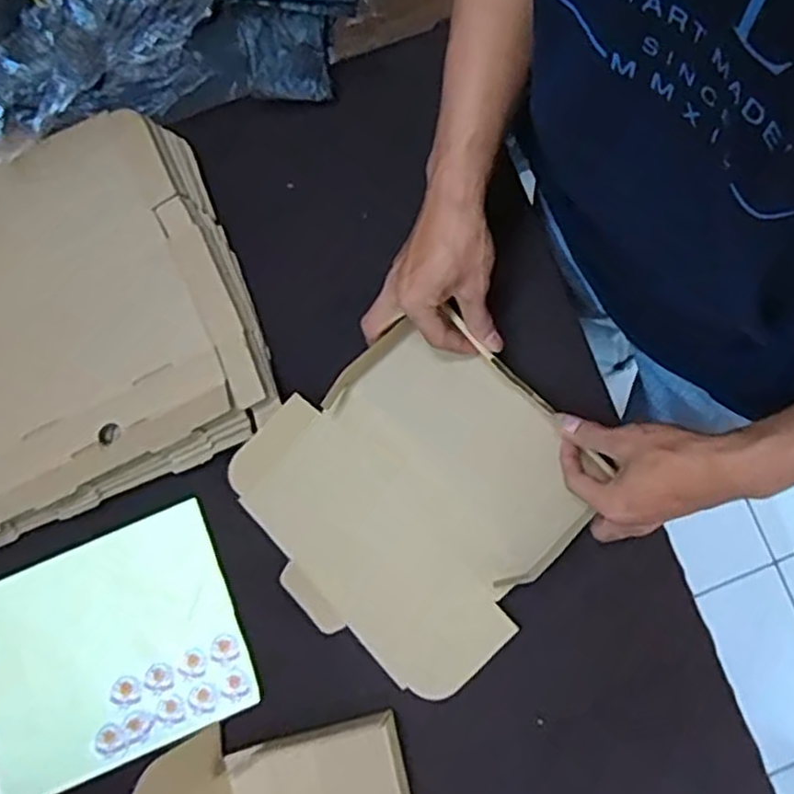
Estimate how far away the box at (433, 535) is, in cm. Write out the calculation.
Edges: (284, 402), (517, 633)
Actual size: about 25.2 cm
Size in the image = sqrt((517 - 284)^2 + (633 - 402)^2) = 328 px
Focal length: about 720 px
Distance from the camera = focal length * actual size / size in the image = 720 * 25.2 / 328 = 55.3 cm
